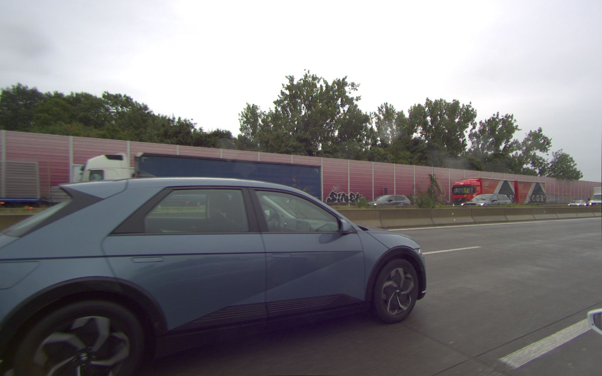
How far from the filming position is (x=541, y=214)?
21668 millimetres

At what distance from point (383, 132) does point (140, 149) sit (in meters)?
56.5

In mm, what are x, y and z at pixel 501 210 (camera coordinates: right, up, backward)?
(12260, -1219, -19059)

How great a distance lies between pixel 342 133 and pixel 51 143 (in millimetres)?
59456

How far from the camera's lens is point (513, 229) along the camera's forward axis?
12.8m

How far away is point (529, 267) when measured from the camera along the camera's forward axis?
6283 millimetres

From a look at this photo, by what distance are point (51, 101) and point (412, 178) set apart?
57919 mm

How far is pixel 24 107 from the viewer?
48.7 m

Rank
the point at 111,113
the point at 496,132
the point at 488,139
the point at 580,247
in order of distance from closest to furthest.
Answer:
the point at 580,247 → the point at 111,113 → the point at 496,132 → the point at 488,139

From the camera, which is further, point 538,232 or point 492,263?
point 538,232

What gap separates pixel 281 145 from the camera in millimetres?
42564

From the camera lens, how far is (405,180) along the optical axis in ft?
145

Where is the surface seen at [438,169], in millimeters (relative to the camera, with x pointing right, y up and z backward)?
(20819, 3028, -47698)

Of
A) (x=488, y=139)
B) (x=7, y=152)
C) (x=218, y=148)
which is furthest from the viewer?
(x=488, y=139)

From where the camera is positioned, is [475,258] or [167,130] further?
[167,130]

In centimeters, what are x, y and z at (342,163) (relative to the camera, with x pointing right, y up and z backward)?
(485, 316, -3832)

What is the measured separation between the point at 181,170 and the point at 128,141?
10.0 metres

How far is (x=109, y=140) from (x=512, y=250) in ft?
94.4

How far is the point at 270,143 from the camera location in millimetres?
38723

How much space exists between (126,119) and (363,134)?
48346 mm

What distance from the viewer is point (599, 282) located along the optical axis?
17.4 feet

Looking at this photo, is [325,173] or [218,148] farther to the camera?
[218,148]

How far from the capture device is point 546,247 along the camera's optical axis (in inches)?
346
